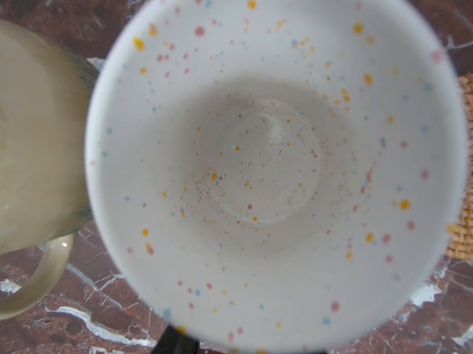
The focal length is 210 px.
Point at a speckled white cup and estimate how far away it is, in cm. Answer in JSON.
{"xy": [276, 132], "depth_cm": 12.8}
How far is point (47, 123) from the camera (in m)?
0.077
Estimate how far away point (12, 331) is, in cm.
19.7
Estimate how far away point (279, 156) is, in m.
0.131
